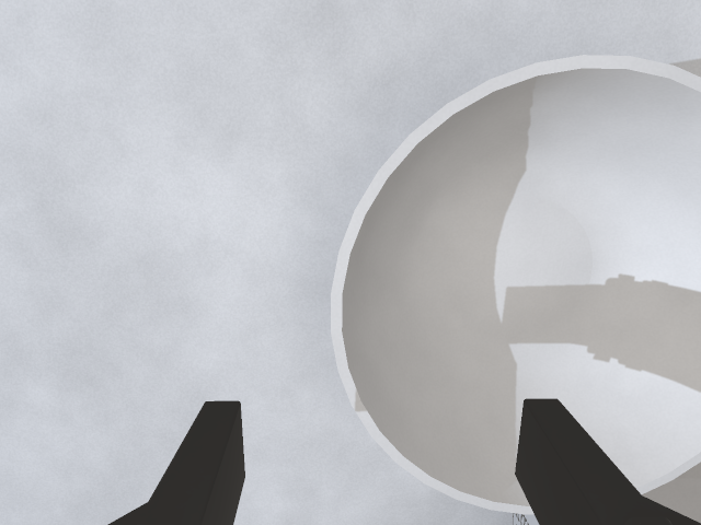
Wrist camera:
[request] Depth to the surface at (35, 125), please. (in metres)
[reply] 0.164 metres
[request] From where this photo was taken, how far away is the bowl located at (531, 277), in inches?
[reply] 7.1 inches
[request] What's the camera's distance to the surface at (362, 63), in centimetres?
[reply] 16.3 centimetres
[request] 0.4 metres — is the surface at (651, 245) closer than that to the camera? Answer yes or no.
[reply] yes
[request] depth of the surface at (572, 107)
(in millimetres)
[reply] 145 millimetres
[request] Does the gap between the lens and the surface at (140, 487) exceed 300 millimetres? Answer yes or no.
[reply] no
